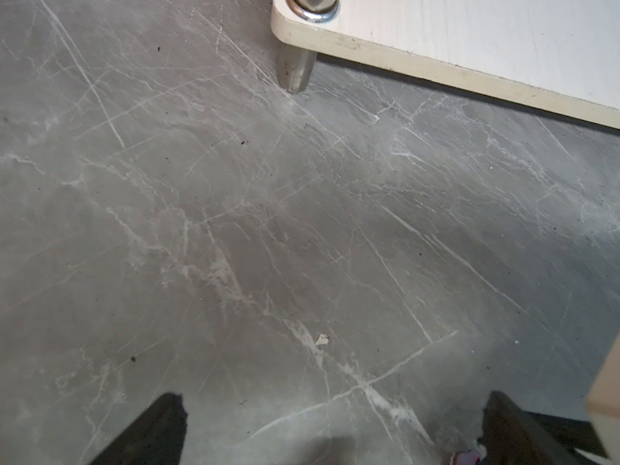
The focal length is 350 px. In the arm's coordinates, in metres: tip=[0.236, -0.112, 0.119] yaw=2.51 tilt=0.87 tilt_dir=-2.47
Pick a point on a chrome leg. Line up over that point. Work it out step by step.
Chrome leg: pixel (296, 60)
Going straight down, the gripper lands at: (277, 382)
Offset right in the image: about -0.002 m
Offset up in the image: about 0.178 m
Image right, in the arm's axes = (cos(yaw), sin(yaw)) = (cos(2.51), sin(2.51)) = (-0.807, 0.590)
Image up, in the arm's axes = (-sin(yaw), cos(yaw)) = (-0.590, -0.807)
Move = offset right * image right + offset up * image up = -0.002 * (-0.807, 0.590) + 0.178 * (-0.590, -0.807) = (-0.103, -0.145) m
Goal = tip + move = (0.236, -0.112) + (-0.103, -0.145) = (0.133, -0.257) m
Distance to move = sqrt((-0.103)^2 + (-0.145)^2) = 0.178 m
Lined up before moving (within 0.02 m)? 0.178 >= 0.02, so no
